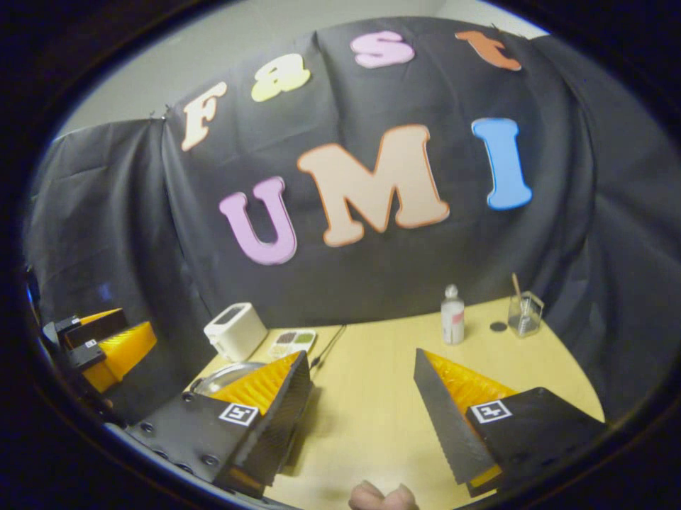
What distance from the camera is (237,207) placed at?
0.676 m

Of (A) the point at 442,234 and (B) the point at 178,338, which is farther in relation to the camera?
(B) the point at 178,338

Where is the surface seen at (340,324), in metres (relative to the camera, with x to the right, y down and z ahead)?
(-0.005, 0.290, 0.799)

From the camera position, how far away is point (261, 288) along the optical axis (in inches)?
31.01

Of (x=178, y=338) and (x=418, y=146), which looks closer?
(x=418, y=146)

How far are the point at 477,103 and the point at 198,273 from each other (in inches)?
47.51

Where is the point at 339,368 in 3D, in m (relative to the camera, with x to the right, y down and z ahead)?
(-0.010, 0.368, 0.578)

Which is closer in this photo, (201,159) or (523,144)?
(523,144)

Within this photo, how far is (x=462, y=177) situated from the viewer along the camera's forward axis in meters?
0.527

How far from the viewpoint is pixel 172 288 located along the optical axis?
2.424 feet

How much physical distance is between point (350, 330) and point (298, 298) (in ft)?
0.729

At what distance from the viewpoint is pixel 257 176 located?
0.630 meters

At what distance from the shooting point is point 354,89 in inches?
19.41

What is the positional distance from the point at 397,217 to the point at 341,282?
0.296 meters

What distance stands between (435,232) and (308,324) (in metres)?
0.577

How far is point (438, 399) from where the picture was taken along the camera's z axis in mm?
88

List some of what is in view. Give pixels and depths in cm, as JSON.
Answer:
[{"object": "white box-shaped appliance", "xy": [235, 330], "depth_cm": 68.8}, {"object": "stick", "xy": [516, 283], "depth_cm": 49.7}, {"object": "white bottle", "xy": [452, 315], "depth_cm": 50.4}, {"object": "small divided dish", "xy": [294, 342], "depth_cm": 72.5}]

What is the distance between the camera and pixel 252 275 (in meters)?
0.770
